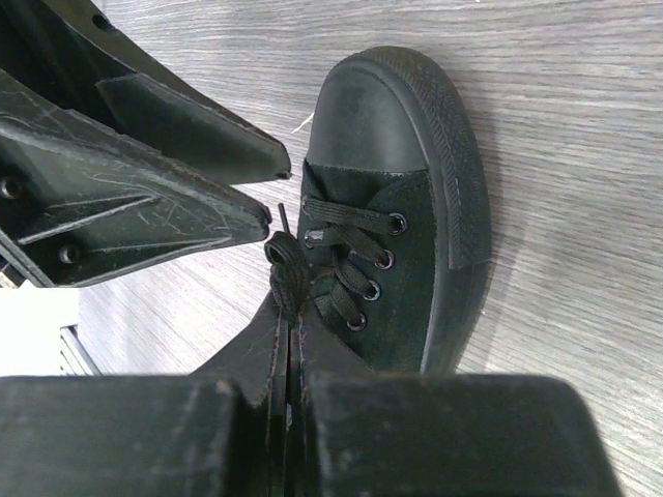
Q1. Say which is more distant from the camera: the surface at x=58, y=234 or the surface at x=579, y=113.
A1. The surface at x=579, y=113

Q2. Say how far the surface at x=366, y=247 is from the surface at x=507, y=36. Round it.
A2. 10 cm

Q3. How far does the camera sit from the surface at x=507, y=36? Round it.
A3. 19 cm

